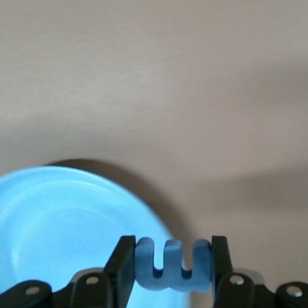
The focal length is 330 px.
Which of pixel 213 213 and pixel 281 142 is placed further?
pixel 213 213

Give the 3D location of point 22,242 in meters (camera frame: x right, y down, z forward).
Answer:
(-0.114, 0.078, 0.301)

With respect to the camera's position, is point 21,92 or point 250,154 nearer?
point 250,154

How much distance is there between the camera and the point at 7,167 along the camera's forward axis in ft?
0.97

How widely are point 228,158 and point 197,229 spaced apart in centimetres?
6.5

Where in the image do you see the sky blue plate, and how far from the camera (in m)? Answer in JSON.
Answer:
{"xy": [30, 240], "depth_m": 0.298}

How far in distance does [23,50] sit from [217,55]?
0.15 m

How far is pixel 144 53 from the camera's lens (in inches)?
9.74

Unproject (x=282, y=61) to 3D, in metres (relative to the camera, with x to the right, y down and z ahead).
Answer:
(0.093, -0.067, 0.224)

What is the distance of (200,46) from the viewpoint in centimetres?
23.6

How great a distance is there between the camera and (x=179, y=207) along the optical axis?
26.4 centimetres

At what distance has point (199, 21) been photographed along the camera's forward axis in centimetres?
23.3

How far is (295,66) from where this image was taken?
222 mm

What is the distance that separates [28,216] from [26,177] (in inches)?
1.62

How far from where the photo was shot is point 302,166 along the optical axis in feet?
0.77

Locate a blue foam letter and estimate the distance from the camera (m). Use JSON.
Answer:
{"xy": [172, 276], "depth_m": 0.151}

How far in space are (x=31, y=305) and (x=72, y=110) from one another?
18.3 centimetres

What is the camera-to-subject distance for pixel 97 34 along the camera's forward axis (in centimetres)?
25.3

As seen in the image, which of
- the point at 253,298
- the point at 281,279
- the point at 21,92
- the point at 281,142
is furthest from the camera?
the point at 21,92
